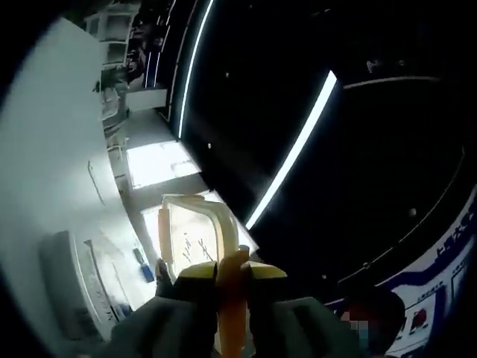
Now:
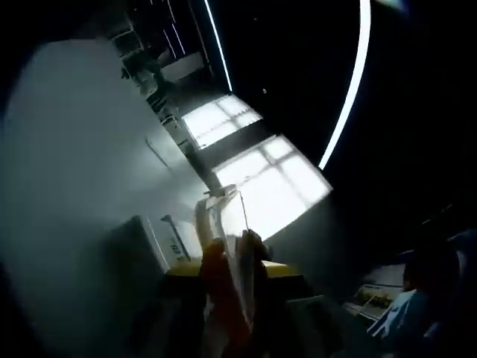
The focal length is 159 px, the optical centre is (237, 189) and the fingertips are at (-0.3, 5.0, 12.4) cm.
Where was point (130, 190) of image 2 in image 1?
[63, 205]
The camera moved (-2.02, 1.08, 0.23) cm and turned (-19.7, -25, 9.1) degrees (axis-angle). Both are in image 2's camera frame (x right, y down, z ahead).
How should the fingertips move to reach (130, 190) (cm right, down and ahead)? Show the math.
Same point in image 1: (63, 205)
Lens distortion: too large to triangulate
Depth: about 26.7 cm
Right of the camera: about -21.8 cm
Down from the camera: about 0.3 cm
From the fingertips = (right, down, depth) - fingertips = (-21.8, 0.3, 26.7) - (-0.3, 5.0, 12.4) = (-21.5, -4.7, 14.3) cm
Between the fingers? no
